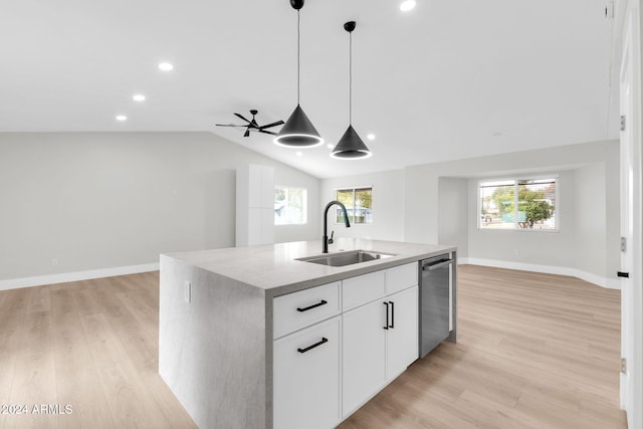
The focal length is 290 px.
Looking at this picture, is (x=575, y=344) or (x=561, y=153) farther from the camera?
(x=561, y=153)

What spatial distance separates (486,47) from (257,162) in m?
5.81

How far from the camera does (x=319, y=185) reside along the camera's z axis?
30.9ft

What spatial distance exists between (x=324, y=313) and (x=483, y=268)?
19.1 ft

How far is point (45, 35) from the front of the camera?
2320 mm

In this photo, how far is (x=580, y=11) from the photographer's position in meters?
2.35

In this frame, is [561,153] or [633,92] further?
[561,153]

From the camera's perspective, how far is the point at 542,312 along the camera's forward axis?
343 centimetres

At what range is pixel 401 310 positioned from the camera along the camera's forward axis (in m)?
1.94

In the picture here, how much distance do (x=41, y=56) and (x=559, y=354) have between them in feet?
16.9

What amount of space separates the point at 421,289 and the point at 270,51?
2.73m

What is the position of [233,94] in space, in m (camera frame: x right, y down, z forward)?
(-1.28, -1.74, 4.27)

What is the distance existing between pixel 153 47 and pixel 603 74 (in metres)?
4.58

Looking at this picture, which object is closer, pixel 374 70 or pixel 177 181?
pixel 374 70

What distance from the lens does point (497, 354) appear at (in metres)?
2.43

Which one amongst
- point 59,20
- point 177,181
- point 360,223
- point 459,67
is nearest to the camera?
point 59,20

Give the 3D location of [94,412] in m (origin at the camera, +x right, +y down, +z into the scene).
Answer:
(-1.35, 1.18, 1.74)

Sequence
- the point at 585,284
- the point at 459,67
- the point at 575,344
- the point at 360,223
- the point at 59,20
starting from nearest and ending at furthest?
1. the point at 59,20
2. the point at 575,344
3. the point at 459,67
4. the point at 585,284
5. the point at 360,223

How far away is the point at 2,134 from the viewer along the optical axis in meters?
4.52

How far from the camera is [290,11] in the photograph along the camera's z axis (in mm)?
2410

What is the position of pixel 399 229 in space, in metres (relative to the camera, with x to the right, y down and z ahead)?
(2.01, 0.39, 7.58)

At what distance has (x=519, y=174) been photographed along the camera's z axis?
232 inches

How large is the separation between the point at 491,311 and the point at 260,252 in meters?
2.91
